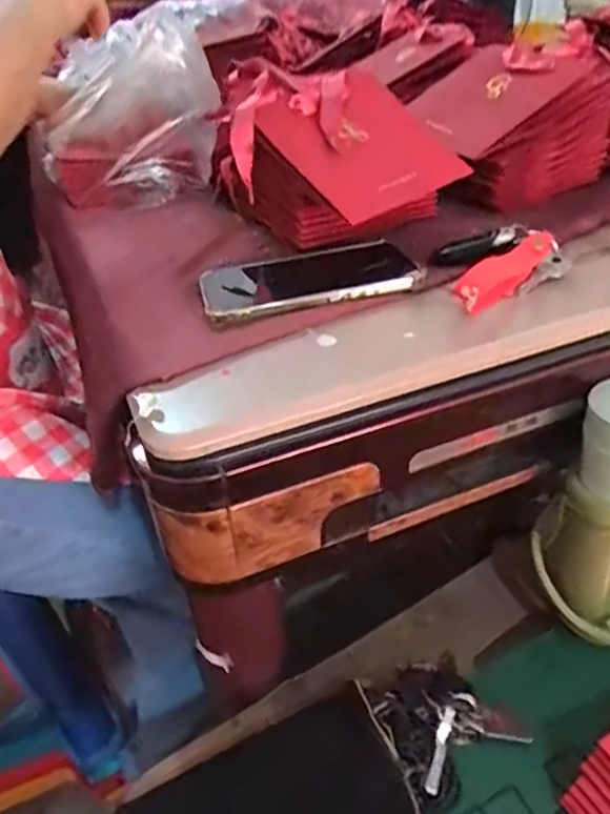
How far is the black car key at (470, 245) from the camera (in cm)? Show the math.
Edges: (429, 262), (522, 234)
Actual span: about 7.7 cm
Span in the image = sqrt((522 - 429)^2 + (262 - 234)^2) = 97 px
Focal length: about 640 px
Distance = focal length * actual span / span in the image = 640 * 7.7 / 97 = 50.8 cm
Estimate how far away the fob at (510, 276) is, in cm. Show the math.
Edges: (458, 299), (555, 241)
Actual span: about 8.2 cm
Span in the image = sqrt((555 - 458)^2 + (299 - 241)^2) = 113 px
Distance = focal length * actual span / span in the image = 640 * 8.2 / 113 = 46.4 cm
